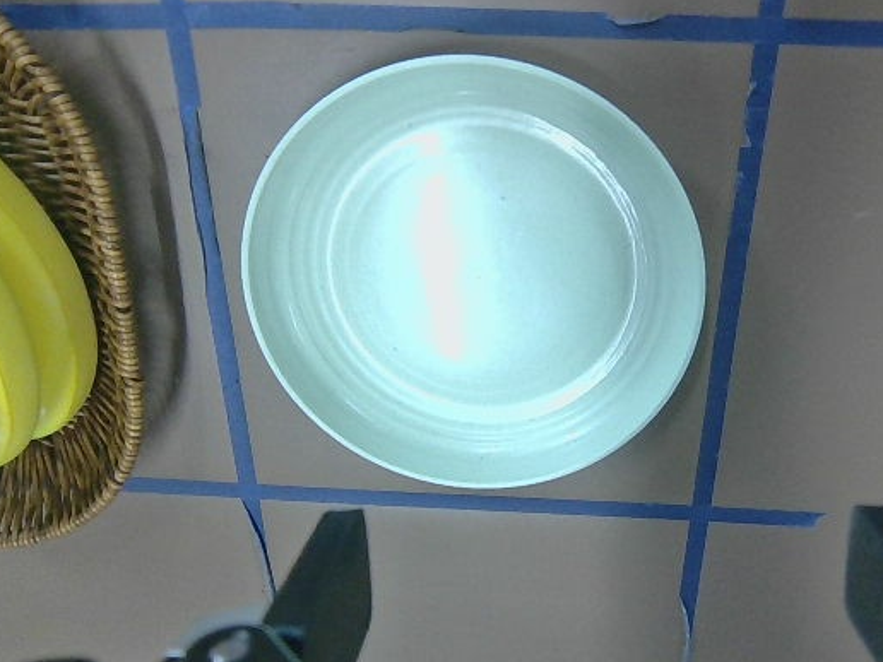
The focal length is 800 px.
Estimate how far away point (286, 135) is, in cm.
31.3
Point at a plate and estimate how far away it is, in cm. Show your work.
Pixel: (473, 252)
Endpoints: (242, 271), (702, 271)
Apparent size = 702 − 242 = 460 px
Actual size ≈ 19.4 cm
Distance from the camera = focal length × actual size / apparent size = 800 × 19.4 / 460 = 33.7 cm
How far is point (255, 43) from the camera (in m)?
0.33
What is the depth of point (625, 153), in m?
0.32
